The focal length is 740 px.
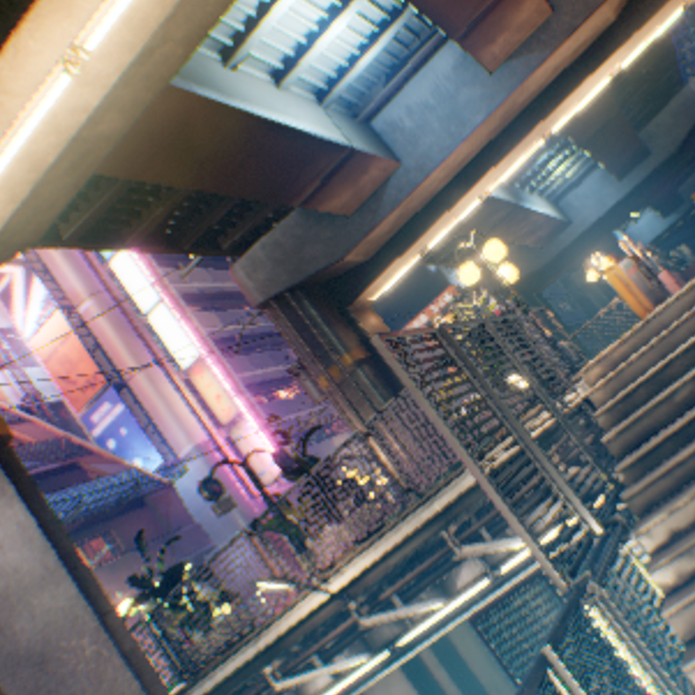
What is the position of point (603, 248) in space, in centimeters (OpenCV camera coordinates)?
(1963, -757, 5335)

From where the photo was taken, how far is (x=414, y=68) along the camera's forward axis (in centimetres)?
1875

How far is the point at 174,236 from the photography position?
2039cm

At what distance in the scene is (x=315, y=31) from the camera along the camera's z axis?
51.9 feet

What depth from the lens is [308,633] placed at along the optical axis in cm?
1112

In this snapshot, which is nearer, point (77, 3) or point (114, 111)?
point (77, 3)

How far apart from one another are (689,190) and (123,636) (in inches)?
2368

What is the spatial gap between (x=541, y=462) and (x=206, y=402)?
32.2 metres

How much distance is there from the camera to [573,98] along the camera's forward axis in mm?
19121

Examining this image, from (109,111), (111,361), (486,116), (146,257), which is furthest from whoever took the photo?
(146,257)

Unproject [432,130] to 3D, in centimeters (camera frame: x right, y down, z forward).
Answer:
(239, -573, 1934)

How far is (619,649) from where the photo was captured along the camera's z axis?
17.7ft

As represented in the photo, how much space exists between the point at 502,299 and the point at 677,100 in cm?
1406

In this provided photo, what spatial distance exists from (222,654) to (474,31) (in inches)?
534

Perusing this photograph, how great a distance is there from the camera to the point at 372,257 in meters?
22.1

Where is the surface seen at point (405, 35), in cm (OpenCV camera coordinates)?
(155, -762, 1803)

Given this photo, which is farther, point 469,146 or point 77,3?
point 469,146

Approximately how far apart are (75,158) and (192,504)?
1051 inches

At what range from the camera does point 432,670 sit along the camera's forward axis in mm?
17275

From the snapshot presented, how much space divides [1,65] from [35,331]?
31.9 m

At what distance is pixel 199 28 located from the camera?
34.6 feet

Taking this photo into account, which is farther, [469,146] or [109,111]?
[469,146]

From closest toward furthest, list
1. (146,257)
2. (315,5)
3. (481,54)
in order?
(315,5) → (481,54) → (146,257)
